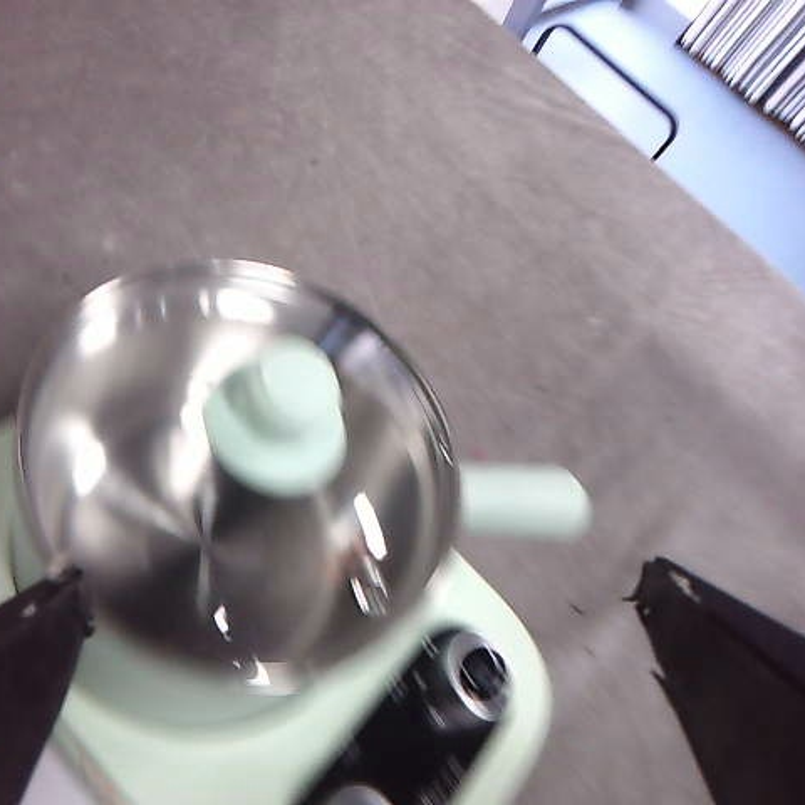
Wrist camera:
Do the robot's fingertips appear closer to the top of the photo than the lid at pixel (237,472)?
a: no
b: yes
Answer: a
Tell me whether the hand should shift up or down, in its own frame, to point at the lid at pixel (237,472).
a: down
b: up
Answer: a
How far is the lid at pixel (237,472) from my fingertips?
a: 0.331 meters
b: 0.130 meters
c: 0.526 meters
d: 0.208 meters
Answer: b
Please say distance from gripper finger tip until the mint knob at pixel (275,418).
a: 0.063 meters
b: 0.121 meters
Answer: b
